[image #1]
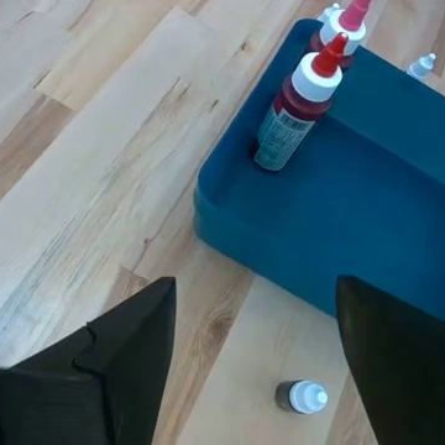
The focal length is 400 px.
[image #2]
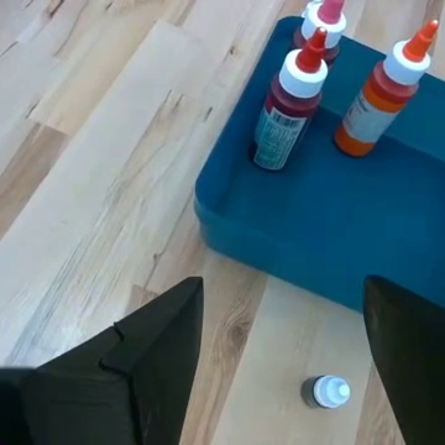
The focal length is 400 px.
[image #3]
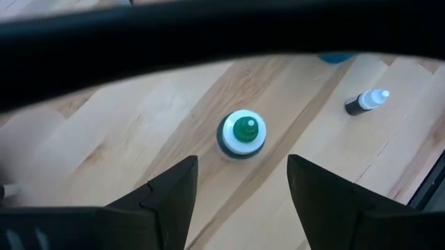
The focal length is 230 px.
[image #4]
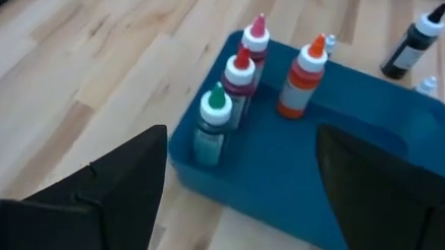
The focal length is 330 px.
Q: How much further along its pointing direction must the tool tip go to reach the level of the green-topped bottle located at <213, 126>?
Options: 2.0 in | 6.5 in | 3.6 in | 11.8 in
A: 6.5 in
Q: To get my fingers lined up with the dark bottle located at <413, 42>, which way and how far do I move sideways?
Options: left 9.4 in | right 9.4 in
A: right 9.4 in
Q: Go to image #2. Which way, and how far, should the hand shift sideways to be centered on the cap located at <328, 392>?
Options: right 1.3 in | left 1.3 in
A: right 1.3 in
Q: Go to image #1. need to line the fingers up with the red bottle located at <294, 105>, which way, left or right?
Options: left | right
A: right
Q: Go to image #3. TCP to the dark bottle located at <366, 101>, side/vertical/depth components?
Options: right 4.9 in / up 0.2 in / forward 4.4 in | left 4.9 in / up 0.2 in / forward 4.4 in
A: right 4.9 in / up 0.2 in / forward 4.4 in
